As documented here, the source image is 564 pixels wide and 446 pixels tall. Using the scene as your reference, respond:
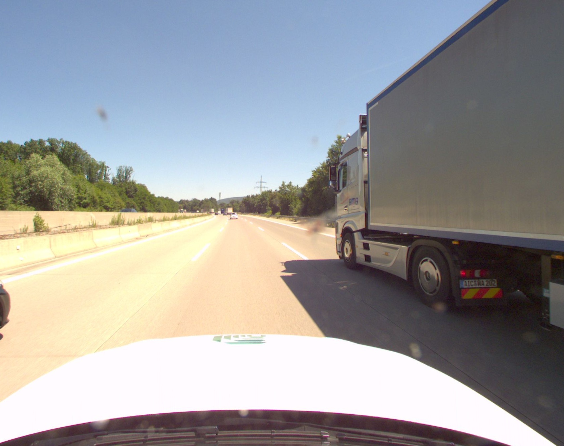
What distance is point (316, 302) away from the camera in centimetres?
574

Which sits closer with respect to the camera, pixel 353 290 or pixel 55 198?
pixel 353 290

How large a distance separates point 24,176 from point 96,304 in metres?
55.1

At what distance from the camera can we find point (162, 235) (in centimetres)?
2343

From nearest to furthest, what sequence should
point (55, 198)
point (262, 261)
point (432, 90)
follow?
point (432, 90), point (262, 261), point (55, 198)

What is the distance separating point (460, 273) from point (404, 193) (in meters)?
1.77

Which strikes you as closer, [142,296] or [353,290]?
[142,296]

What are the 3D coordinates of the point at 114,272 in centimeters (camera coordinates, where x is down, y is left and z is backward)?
(133, 456, -843)

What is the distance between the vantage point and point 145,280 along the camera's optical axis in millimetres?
7350

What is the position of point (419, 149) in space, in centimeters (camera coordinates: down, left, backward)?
(-117, -217, -564)

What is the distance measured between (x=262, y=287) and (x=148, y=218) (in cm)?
2787

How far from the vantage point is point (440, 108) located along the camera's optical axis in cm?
512

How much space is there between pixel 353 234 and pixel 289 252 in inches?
172

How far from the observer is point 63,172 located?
161ft

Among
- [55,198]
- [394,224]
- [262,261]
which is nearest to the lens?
[394,224]

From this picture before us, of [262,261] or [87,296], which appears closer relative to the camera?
[87,296]

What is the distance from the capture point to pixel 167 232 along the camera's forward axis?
86.5 feet

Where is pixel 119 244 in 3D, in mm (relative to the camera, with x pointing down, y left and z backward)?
(1145, 8719, -16532)

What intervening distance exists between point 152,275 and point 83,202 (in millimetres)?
67221

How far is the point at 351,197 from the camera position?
9076mm

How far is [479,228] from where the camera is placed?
177 inches

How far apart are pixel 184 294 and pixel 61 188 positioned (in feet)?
181

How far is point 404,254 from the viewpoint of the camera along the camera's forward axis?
640 centimetres
